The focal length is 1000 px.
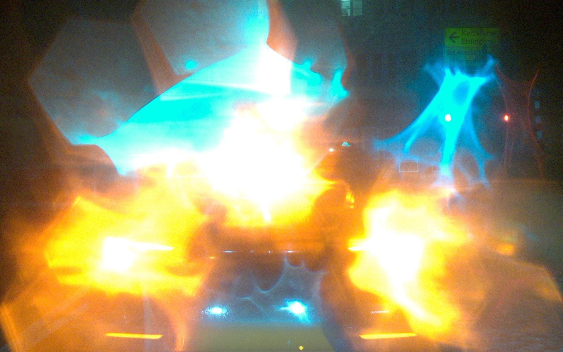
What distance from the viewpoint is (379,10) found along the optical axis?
48838 millimetres

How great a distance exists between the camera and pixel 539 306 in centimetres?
936

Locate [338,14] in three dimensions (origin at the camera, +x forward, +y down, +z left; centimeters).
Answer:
(4919, -766, -288)

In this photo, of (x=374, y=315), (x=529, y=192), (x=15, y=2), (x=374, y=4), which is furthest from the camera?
(x=15, y=2)

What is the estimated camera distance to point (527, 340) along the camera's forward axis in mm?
7848

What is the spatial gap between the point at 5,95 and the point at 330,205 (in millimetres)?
63943

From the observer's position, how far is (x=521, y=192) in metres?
14.3

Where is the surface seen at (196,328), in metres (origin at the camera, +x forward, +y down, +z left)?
(4.72, 0.73, 0.39)

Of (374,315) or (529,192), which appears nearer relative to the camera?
(374,315)

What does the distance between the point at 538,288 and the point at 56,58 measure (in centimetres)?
6131

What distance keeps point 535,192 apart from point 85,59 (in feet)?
200

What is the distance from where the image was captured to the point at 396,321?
15.6 feet

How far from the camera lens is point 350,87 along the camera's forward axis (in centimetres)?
4893

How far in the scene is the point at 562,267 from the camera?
1233cm

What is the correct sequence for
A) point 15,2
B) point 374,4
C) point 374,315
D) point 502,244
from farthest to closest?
1. point 15,2
2. point 374,4
3. point 502,244
4. point 374,315

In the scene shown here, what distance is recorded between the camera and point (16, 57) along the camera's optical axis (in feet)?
224

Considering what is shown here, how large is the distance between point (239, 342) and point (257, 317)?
15cm

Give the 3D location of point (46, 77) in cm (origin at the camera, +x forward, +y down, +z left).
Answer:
(6733, -634, 1560)

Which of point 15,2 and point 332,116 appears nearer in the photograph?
point 332,116

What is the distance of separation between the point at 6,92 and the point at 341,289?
6408 cm

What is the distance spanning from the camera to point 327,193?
4764mm

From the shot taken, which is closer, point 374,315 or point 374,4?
point 374,315

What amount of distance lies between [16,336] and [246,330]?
449 centimetres
